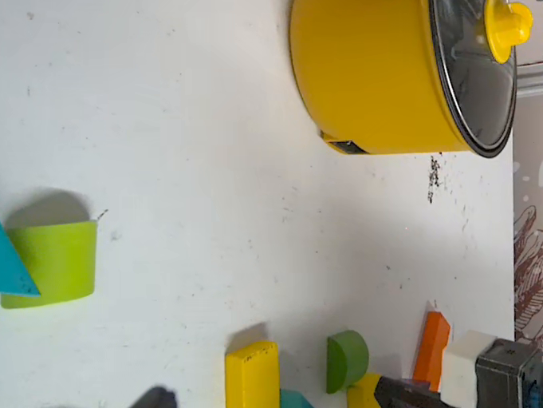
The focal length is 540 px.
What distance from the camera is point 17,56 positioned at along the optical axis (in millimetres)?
259

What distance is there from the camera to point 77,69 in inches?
10.91

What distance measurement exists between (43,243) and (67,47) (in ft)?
0.28

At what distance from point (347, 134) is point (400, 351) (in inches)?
8.32

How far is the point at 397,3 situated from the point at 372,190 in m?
0.19

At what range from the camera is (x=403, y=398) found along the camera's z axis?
38.3 cm

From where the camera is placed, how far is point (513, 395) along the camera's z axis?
262 mm

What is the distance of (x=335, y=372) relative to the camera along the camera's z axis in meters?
0.42

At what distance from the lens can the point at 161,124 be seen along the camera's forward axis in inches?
12.27

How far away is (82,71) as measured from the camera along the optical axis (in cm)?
27.9

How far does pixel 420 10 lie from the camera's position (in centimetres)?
29.9

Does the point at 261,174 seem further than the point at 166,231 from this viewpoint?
Yes

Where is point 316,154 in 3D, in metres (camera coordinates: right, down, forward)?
(0.035, -0.036, 0.410)

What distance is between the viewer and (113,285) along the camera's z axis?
0.29m

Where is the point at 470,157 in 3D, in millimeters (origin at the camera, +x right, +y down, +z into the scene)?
(252, -53, 651)

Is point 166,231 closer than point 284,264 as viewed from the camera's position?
Yes

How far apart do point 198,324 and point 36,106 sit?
137 mm

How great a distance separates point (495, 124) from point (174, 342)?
0.24m

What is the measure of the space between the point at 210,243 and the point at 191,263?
0.02m

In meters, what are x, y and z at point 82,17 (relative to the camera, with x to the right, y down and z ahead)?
(-0.087, -0.085, 0.278)
